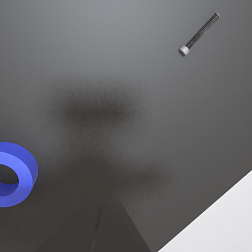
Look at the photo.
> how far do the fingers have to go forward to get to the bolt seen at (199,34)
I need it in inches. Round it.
Around 5 inches forward.
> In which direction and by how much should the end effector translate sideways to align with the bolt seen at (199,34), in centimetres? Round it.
Close to 7 centimetres right.
